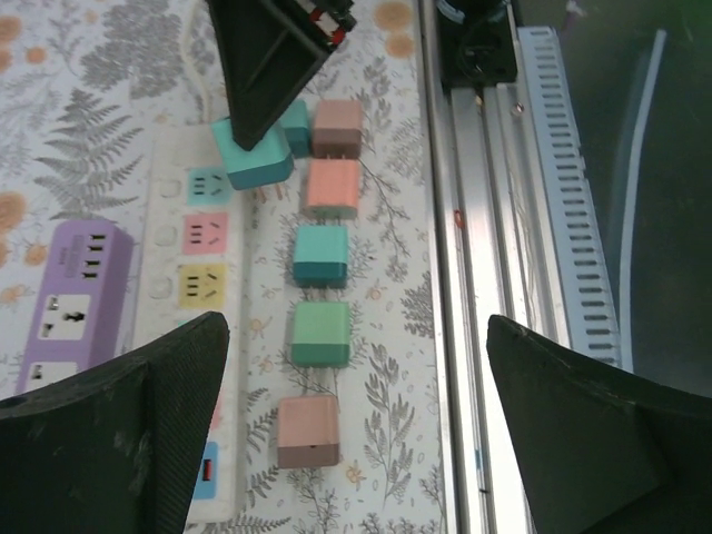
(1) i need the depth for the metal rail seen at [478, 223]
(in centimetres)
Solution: 36.5
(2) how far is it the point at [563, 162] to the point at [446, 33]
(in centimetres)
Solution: 16.8
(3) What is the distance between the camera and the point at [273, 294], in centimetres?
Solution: 34.9
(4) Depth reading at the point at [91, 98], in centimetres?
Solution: 41.8
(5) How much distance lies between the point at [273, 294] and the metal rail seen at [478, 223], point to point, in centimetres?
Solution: 18.0
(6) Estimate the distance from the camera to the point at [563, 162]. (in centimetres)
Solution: 37.9
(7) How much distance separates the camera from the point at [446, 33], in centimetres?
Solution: 41.8
